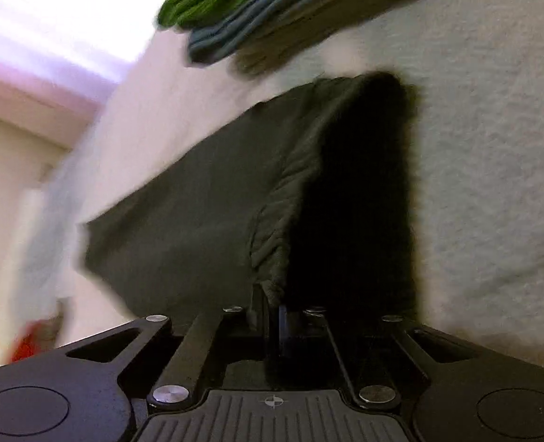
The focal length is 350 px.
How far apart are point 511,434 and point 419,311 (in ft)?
0.352

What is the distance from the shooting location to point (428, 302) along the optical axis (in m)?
0.143

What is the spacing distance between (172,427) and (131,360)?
0.076ft

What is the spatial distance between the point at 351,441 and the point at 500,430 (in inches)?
1.02

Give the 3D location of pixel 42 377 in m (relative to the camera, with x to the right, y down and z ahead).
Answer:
(-0.046, 0.032, 0.055)

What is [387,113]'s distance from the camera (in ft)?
0.541

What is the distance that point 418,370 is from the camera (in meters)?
0.064

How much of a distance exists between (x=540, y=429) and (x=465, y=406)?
0.052ft

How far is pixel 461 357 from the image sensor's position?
6.9 centimetres

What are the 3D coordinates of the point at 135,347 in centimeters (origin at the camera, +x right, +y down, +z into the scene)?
(-3.1, 2.9, 7.3)

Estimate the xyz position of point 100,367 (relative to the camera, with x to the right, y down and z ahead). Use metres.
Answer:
(-0.035, 0.030, 0.062)

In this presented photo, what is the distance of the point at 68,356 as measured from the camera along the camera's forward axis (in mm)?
67

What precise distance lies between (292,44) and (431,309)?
0.243 metres

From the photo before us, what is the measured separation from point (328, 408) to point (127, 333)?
0.174 ft

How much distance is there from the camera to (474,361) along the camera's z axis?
63 mm

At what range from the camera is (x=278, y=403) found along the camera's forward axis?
0.056 metres

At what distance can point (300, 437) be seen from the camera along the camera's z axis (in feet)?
0.157

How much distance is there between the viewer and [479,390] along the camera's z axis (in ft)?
0.175
